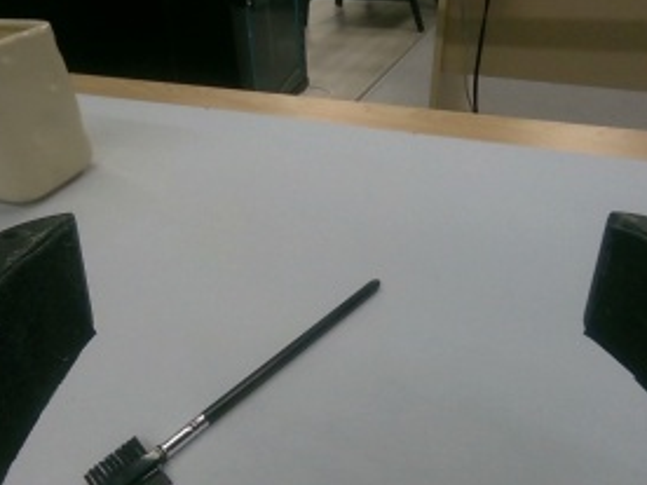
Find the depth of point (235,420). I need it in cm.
~21.2 cm
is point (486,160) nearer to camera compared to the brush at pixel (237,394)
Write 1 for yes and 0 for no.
0
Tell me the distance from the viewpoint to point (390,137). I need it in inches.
~16.6 in
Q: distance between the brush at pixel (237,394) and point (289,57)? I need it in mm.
~2059 mm
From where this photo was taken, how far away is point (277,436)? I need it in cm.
~20.5 cm
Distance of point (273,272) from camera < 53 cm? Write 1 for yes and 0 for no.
1
